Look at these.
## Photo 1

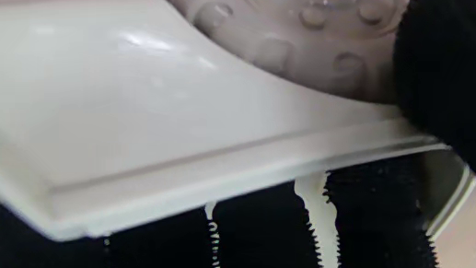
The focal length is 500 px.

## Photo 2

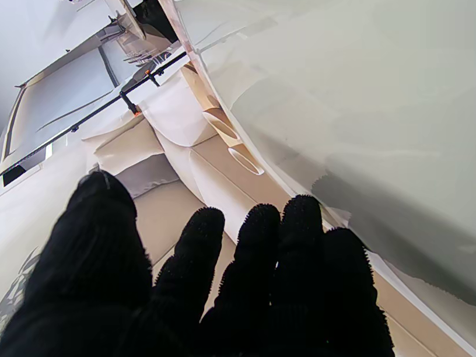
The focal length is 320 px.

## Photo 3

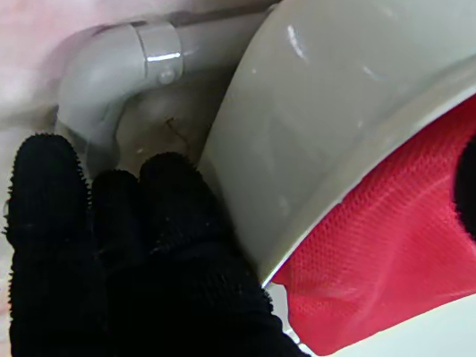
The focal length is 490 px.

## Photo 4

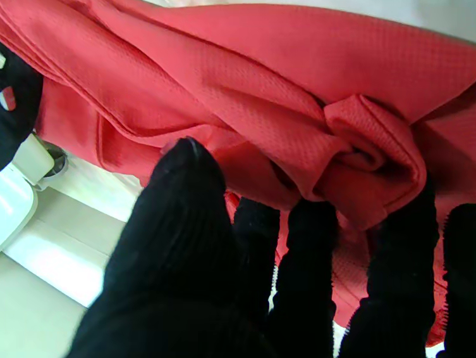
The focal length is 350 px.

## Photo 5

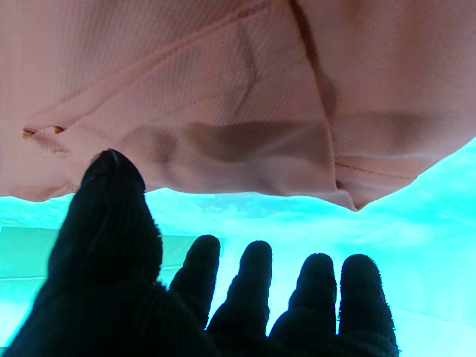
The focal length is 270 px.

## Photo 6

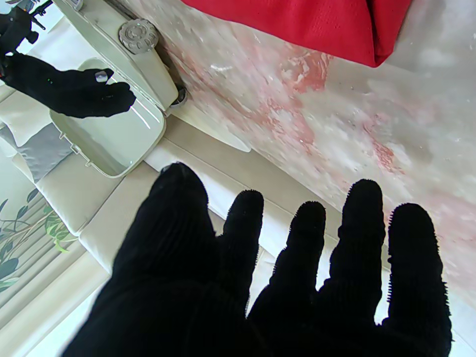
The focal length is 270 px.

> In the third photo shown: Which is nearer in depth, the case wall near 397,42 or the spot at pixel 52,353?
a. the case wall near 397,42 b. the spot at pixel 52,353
b
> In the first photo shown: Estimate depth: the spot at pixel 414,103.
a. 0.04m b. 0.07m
b
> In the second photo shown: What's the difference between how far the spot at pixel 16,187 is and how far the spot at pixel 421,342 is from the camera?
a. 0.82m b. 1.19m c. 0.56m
c
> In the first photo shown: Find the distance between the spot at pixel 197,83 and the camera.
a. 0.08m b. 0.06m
a
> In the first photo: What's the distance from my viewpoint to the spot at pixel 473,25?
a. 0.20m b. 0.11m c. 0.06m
c
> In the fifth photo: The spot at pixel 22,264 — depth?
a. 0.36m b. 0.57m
a
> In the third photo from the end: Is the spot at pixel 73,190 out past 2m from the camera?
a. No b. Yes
a
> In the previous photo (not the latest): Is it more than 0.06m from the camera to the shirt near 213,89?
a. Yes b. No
a
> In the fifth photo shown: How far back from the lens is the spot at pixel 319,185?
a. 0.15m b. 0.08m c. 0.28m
a
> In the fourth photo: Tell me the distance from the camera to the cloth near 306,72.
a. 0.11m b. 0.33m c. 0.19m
a
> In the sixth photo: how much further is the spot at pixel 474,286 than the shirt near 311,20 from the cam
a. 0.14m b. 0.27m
a
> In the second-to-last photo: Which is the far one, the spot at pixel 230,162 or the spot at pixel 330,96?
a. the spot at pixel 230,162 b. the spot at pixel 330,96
a
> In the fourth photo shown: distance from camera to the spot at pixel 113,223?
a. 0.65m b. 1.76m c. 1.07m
a
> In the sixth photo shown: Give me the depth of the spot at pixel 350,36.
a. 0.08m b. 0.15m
b
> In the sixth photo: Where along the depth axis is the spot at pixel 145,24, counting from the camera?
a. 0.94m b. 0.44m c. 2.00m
b
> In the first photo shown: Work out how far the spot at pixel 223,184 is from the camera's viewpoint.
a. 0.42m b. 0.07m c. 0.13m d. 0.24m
b
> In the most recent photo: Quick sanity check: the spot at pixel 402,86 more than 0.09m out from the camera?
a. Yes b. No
a
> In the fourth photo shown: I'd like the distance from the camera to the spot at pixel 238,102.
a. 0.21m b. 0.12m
b
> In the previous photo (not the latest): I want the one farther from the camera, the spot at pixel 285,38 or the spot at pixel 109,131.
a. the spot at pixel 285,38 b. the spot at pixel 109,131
b
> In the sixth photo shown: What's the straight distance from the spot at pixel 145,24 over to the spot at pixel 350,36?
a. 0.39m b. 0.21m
a
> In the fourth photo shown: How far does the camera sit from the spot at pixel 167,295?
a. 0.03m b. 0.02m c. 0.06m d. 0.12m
c
